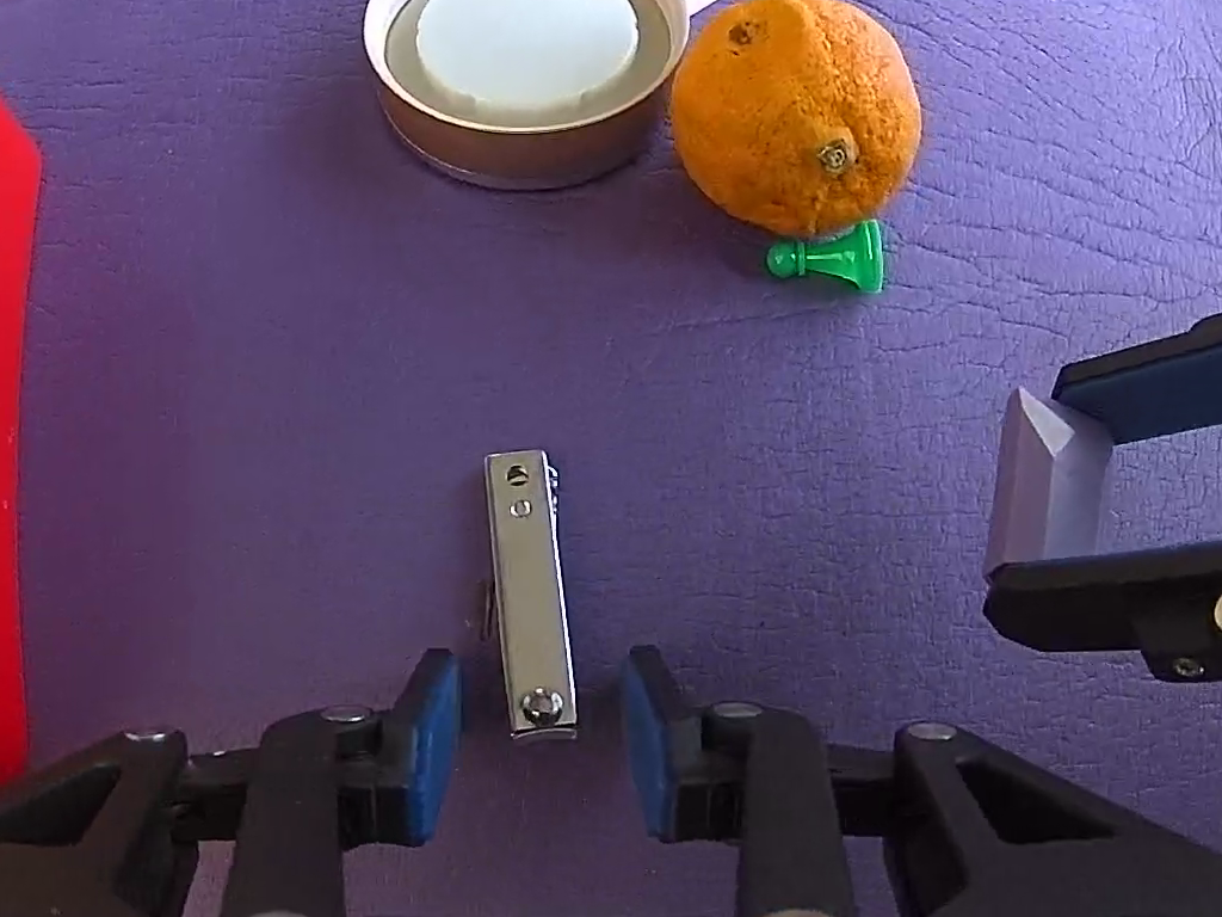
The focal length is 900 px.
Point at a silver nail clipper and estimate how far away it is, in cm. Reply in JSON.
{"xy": [526, 571], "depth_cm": 16.6}
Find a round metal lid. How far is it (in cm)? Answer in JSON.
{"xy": [526, 57], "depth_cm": 19.1}
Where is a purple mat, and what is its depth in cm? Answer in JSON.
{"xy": [264, 332], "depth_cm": 19.2}
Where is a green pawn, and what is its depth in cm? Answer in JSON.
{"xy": [831, 254], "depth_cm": 18.4}
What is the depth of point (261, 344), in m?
0.191
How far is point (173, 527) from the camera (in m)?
0.179
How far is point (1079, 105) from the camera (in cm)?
21.0
